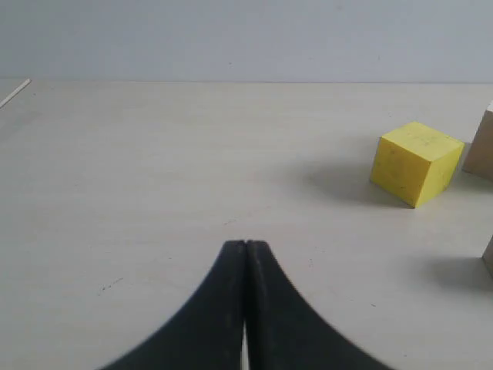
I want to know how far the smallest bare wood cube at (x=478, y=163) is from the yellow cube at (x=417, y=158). The estimated distance from the yellow cube at (x=417, y=158) to the smallest bare wood cube at (x=478, y=163) is 11.9 centimetres.
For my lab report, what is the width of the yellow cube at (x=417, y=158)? The estimated width of the yellow cube at (x=417, y=158) is 8.5 centimetres.
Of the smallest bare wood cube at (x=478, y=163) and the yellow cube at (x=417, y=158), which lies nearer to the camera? The smallest bare wood cube at (x=478, y=163) and the yellow cube at (x=417, y=158) differ in depth, and the closer of them is the yellow cube.
